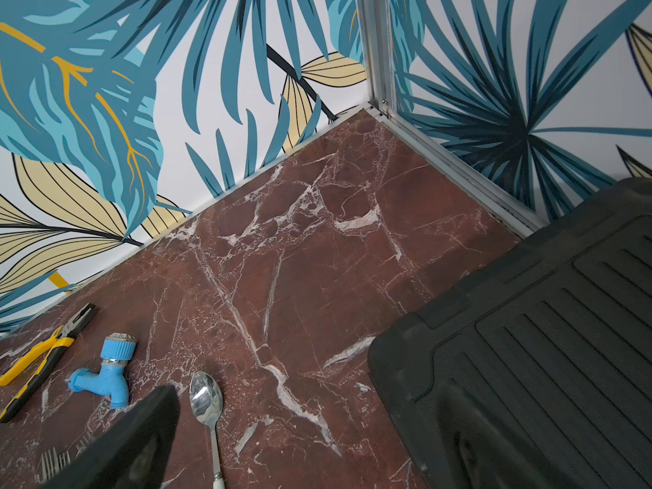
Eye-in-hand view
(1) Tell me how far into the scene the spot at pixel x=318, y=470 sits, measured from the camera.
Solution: approximately 259mm
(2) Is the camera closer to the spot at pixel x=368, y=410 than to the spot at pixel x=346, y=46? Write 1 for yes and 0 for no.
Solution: 1
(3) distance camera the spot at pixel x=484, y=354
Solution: approximately 205mm
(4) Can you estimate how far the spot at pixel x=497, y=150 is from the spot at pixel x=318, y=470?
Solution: approximately 407mm
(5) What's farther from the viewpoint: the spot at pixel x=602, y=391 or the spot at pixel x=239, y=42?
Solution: the spot at pixel x=239, y=42
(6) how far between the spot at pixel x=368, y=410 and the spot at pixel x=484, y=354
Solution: approximately 126mm
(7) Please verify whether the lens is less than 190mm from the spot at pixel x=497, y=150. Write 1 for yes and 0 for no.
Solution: 0
